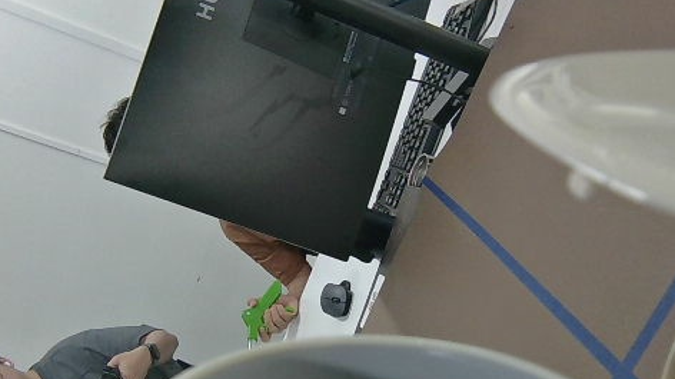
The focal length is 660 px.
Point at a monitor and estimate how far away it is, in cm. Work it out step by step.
Pixel: (259, 117)
Edge pixels: (153, 33), (403, 89)
Apparent size = sqrt((403 - 153)**2 + (89 - 33)**2) = 256 px
Actual size ~ 31.7 cm
Depth = focal length * actual size / apparent size = 660 * 31.7 / 256 = 81.7 cm
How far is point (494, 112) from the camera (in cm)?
65.0
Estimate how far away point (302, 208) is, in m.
0.826
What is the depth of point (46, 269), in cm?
269.7
